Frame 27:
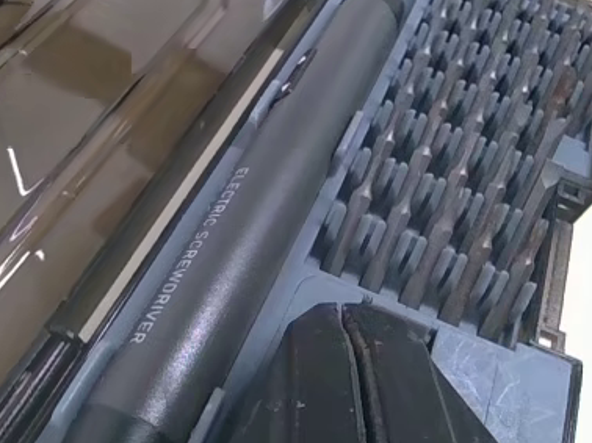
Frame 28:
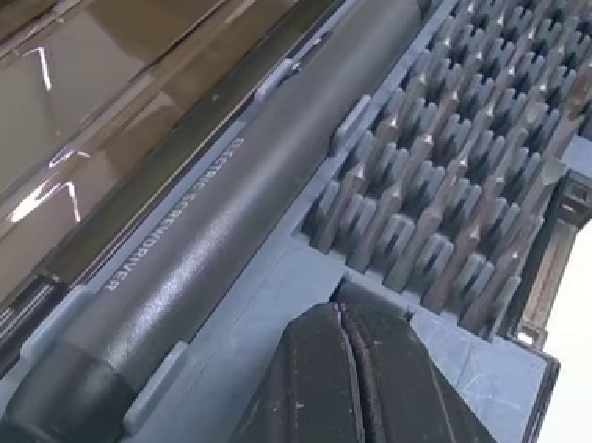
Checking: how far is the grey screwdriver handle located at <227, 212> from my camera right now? 12.9 centimetres
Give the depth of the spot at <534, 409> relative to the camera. 12.6 centimetres
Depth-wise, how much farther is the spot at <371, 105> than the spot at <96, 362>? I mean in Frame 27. 6.8 centimetres
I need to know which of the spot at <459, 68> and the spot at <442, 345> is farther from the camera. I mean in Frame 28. the spot at <459, 68>
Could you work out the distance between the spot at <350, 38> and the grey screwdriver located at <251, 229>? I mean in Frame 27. 7.9 centimetres
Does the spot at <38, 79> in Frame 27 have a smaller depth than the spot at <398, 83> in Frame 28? yes
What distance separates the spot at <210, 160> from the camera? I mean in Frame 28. 14.3 centimetres
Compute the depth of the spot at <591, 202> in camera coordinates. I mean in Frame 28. 16.7 centimetres
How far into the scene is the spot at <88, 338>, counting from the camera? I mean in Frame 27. 10.4 centimetres
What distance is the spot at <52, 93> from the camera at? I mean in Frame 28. 14.9 centimetres
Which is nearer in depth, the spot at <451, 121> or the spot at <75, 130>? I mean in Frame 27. the spot at <75, 130>
